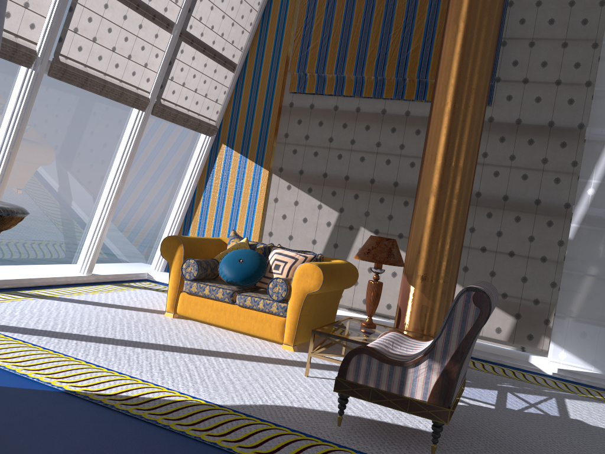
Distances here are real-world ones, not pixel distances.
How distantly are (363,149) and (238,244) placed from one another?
2304 millimetres

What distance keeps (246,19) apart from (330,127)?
191 cm

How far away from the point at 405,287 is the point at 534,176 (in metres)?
2.40

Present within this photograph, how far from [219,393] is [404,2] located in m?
5.31

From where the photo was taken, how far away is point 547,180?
19.6 ft

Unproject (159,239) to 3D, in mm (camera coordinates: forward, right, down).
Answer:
(32110, -9433, 400)

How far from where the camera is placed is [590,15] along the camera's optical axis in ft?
19.3

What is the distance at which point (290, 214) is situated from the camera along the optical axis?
23.5 ft

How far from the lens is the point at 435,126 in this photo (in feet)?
15.4

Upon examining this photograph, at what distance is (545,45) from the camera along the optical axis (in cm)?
603

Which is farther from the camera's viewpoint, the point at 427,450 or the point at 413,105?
the point at 413,105

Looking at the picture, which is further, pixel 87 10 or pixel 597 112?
pixel 597 112

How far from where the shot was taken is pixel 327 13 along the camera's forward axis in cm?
691

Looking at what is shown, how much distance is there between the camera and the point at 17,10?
4.47 meters

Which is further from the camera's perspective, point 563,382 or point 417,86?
point 417,86

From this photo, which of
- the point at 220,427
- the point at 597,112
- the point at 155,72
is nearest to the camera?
the point at 220,427

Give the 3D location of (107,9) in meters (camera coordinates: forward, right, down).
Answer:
(5.23, -2.06, -2.23)

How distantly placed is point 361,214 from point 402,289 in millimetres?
2110

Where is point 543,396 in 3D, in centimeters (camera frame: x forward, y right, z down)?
(458, 201, 143)

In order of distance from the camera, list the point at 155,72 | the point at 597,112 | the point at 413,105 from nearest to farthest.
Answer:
1. the point at 597,112
2. the point at 155,72
3. the point at 413,105

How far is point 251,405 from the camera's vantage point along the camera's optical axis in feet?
10.6

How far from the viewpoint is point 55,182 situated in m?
26.8

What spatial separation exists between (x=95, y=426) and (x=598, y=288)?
5.11m
